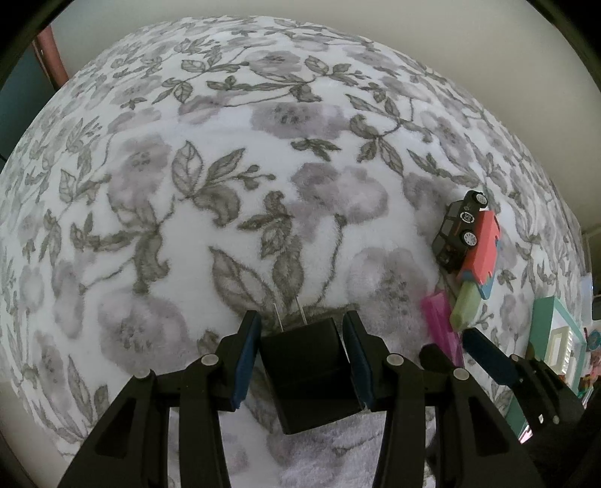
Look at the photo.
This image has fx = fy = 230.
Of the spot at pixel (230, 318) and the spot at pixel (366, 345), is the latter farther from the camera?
no
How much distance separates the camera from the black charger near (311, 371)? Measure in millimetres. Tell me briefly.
Roughly 103 mm.
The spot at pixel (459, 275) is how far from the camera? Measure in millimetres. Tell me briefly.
About 135 mm.
